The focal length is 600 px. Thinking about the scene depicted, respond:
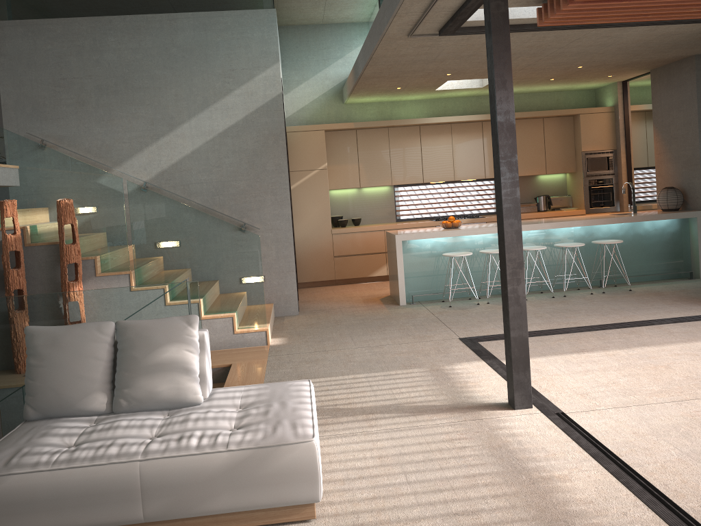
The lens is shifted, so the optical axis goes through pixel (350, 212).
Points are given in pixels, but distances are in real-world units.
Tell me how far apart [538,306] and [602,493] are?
4314 millimetres

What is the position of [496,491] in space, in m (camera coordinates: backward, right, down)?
(-2.94, 0.71, 1.36)

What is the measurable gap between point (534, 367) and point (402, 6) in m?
3.09

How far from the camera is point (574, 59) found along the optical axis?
7.69m

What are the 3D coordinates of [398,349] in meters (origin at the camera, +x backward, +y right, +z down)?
(-5.62, 0.44, 1.28)

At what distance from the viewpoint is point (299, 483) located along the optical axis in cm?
273

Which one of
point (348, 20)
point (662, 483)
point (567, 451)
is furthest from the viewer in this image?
point (348, 20)

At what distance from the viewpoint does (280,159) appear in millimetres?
7476

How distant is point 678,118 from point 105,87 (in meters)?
7.56

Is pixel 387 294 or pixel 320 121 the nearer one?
pixel 387 294

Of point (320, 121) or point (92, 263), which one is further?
point (320, 121)

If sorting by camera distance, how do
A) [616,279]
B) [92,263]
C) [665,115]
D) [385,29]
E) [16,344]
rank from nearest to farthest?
[16,344] → [385,29] → [92,263] → [616,279] → [665,115]

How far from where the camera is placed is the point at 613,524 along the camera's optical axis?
2594mm

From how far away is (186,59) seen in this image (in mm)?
7336

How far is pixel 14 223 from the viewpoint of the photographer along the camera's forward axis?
5.75 metres

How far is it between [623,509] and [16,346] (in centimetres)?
365

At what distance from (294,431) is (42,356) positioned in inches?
58.8

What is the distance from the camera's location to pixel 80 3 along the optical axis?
7.22 m

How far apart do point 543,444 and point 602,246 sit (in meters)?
5.25

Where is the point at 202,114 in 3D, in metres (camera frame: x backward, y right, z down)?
(-7.38, -1.80, -1.19)

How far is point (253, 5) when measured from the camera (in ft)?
24.3

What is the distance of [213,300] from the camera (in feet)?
20.1

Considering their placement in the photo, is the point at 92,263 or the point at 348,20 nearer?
the point at 92,263
